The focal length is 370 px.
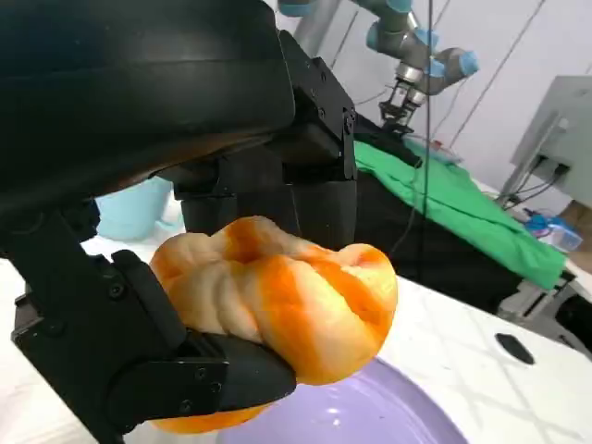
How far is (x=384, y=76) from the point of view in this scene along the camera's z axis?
6.259 feet

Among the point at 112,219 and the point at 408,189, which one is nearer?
the point at 112,219

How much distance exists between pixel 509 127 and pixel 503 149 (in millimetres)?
115

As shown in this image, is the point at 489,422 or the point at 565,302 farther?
the point at 565,302

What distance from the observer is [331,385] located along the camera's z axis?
30.1cm

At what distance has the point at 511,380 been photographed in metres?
0.442

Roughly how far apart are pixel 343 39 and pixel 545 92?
104.2 centimetres

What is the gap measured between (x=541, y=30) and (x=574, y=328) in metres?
1.376

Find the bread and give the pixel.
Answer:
(288, 306)

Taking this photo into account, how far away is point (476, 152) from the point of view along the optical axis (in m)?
1.944

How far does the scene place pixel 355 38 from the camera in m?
1.869

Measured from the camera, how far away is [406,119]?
120.8 cm

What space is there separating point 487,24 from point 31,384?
2.129m

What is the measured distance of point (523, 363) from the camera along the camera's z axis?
49.4 centimetres

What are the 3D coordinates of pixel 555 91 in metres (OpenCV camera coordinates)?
(0.895, -0.468, 1.266)

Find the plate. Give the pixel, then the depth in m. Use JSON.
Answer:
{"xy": [370, 417], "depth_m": 0.290}

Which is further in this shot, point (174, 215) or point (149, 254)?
point (174, 215)

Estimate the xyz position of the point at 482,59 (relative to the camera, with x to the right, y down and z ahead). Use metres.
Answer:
(0.900, -0.815, 1.787)

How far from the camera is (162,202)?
379mm
